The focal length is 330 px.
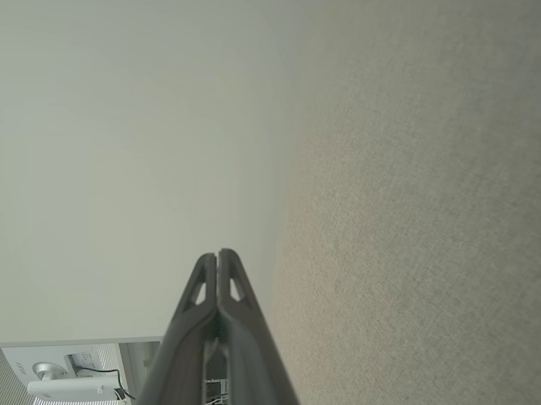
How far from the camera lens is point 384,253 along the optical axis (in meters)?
0.216

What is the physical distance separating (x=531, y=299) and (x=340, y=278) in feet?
0.472

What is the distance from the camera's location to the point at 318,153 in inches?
12.85

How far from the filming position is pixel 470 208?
0.160 m

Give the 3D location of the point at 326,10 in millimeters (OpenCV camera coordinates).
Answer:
(49, -173, 319)

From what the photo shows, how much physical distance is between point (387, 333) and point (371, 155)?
0.116 meters

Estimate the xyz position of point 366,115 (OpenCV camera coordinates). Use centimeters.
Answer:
(6.4, -5.9, 24.3)

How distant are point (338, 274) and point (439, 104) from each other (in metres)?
0.145

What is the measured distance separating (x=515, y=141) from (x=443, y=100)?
45 mm

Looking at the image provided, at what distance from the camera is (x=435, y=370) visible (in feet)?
0.572

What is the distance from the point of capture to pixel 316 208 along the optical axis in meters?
0.326

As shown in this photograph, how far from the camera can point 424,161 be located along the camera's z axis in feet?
0.613

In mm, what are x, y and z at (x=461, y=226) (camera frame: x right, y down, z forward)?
(87, 12, 164)

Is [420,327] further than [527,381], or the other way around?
[420,327]

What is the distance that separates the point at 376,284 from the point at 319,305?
4.00 inches

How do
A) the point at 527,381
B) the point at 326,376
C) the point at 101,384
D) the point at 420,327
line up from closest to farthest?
the point at 527,381 < the point at 420,327 < the point at 326,376 < the point at 101,384

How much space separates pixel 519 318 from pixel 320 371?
0.700 ft

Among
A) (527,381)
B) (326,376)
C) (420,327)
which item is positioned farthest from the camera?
(326,376)

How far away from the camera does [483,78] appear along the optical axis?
6.13 inches

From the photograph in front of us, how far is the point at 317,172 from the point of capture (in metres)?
0.327

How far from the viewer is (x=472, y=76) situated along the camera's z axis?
161 millimetres

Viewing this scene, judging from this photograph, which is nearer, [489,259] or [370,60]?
[489,259]

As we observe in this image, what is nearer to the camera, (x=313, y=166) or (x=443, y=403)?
(x=443, y=403)
